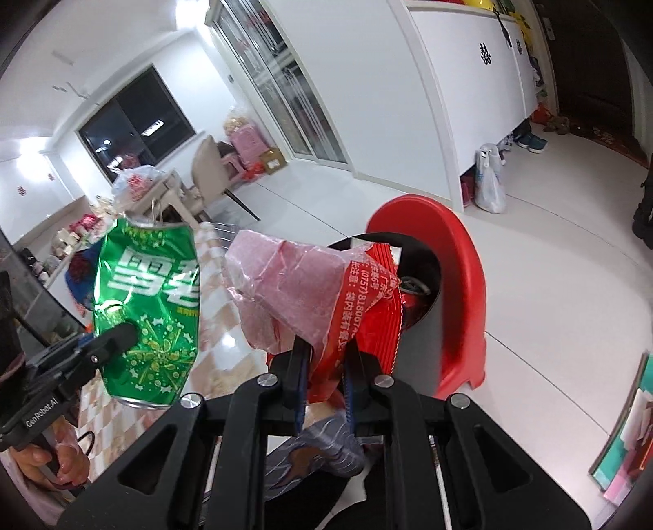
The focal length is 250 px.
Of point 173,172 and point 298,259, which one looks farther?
point 173,172

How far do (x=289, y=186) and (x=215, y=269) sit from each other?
185.6 cm

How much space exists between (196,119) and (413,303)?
352.9cm

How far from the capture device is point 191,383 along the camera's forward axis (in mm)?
324

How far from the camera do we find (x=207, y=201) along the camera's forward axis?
1656 millimetres

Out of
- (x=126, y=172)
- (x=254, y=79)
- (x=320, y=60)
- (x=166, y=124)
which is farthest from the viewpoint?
(x=166, y=124)

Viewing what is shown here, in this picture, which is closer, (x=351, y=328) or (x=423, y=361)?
(x=351, y=328)

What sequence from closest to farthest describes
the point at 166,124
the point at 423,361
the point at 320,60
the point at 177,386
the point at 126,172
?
the point at 177,386 < the point at 423,361 < the point at 320,60 < the point at 126,172 < the point at 166,124

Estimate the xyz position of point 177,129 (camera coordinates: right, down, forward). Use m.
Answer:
(-1.933, -1.853, 2.538)

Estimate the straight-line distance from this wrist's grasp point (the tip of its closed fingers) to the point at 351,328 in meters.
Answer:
0.05

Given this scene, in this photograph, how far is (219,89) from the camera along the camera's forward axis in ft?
8.17

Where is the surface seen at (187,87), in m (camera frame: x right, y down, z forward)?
(-1.786, -2.387, 2.284)

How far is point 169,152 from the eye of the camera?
263.9 cm

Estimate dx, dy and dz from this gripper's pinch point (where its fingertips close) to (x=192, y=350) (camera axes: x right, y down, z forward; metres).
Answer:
(-0.095, 0.022, 0.027)

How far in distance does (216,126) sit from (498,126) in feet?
10.46

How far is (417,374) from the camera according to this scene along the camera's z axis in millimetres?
283

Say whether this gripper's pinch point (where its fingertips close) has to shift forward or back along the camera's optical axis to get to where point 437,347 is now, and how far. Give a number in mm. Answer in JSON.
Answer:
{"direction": "forward", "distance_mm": 159}

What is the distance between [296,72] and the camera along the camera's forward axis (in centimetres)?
138.1

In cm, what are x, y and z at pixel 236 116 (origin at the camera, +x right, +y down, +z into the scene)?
(-108.6, -190.7, 258.1)

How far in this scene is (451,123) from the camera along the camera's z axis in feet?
2.61

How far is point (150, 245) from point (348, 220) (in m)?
1.35

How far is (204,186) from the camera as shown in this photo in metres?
1.61

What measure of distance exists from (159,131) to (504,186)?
12.140 feet

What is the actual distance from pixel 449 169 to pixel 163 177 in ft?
5.57

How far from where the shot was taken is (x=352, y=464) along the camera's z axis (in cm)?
32.4

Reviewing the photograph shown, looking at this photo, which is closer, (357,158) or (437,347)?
(437,347)

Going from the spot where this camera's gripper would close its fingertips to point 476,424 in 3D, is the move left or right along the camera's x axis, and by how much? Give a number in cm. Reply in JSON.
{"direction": "right", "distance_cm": 4.0}
